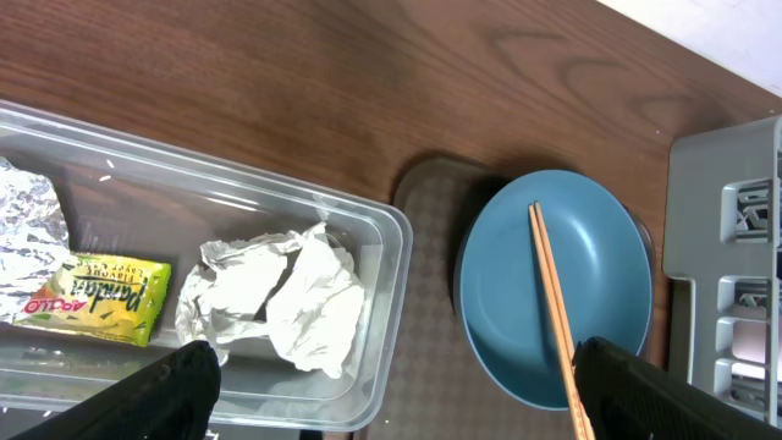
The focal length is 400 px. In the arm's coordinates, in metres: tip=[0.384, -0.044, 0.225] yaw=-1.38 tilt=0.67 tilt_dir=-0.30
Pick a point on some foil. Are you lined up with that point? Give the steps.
Foil: pixel (33, 230)
Spot straight below the gripper: (293, 300)
Gap right in the image ≈ -0.162 m
Gap up in the image ≈ 0.044 m
Image right, in the arm's axes = (cos(yaw), sin(yaw)) = (cos(-1.38), sin(-1.38)) = (0.190, -0.982)
Image up, in the arm's axes = (-sin(yaw), cos(yaw)) = (0.982, 0.190)
Move = gap right · image right + gap up · image up = -0.162 · (0.190, -0.982) + 0.044 · (0.982, 0.190) = (0.012, 0.167) m
Target = tip + move = (0.384, -0.044) + (0.012, 0.167) = (0.396, 0.123) m
Length of the move = √(0.012² + 0.167²) = 0.167 m
Lined up (within 0.02 m)? 0.167 ≥ 0.02, so no
